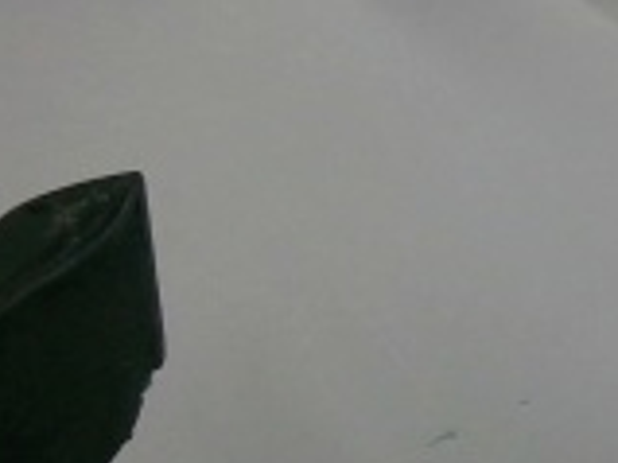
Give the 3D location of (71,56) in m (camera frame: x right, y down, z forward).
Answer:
(-0.069, -0.053, 0.267)

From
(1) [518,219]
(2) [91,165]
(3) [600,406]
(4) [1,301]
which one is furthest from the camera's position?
(2) [91,165]

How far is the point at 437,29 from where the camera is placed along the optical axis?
0.27 m

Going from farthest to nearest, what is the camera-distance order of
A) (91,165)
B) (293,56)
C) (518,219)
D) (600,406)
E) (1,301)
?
(293,56) > (91,165) > (518,219) > (600,406) > (1,301)

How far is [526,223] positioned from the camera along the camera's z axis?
0.21 metres

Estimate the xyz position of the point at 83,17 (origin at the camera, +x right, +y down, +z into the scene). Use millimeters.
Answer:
(-69, -68, 282)

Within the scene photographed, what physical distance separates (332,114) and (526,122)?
0.06 metres

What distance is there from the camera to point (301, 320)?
0.634 ft

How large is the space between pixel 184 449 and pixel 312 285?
46mm

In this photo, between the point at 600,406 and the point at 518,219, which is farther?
the point at 518,219

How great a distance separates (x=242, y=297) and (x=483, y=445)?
6.4 centimetres

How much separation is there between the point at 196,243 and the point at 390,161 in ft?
0.18

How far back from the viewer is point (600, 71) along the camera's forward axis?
0.25 meters

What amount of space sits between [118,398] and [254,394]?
0.10 m

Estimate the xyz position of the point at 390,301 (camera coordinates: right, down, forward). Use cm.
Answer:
(1.9, 1.6, 19.6)

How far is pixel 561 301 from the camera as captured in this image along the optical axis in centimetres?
19.2

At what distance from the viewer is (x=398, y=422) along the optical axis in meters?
0.17

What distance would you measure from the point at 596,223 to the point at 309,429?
90mm

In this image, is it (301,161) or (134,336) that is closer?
(134,336)

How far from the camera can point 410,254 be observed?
0.674 ft

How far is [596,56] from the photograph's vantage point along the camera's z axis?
259 millimetres

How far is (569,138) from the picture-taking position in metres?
0.23

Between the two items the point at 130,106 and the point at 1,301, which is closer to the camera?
the point at 1,301
